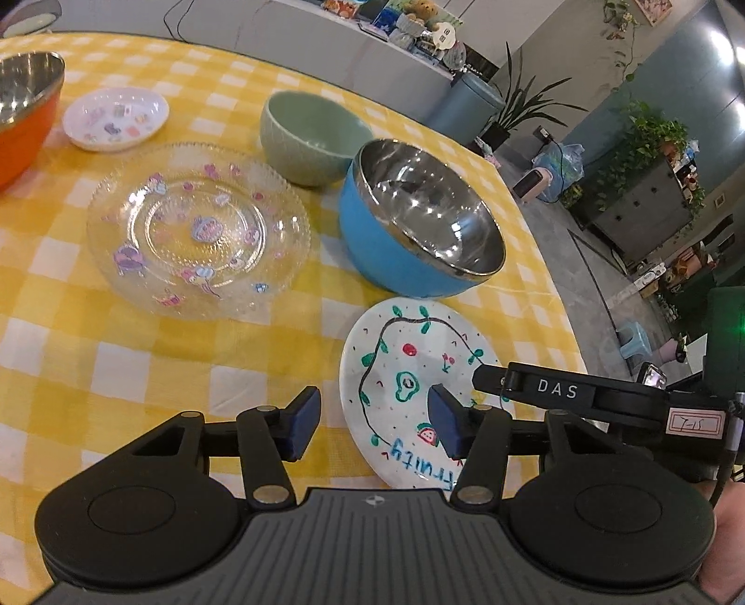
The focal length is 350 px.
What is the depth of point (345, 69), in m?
1.301
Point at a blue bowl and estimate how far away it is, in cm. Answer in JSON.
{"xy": [415, 213], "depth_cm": 26.3}
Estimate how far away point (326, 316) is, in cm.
22.2
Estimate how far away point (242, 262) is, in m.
0.207
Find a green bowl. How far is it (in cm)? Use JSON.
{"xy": [319, 156], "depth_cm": 22.6}
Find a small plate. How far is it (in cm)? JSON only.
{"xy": [407, 345], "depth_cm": 23.7}
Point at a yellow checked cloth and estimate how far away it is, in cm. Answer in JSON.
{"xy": [94, 370], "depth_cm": 13.0}
